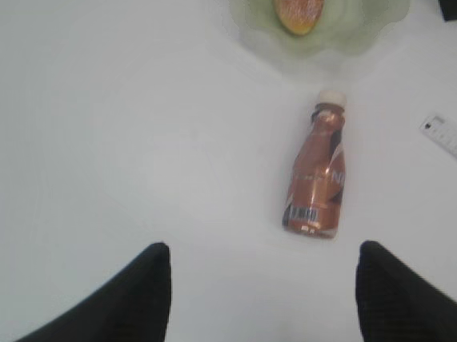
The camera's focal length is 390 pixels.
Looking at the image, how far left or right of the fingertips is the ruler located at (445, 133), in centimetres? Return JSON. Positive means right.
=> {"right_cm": 21.8}
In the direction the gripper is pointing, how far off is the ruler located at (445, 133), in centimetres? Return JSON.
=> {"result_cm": 35.0}
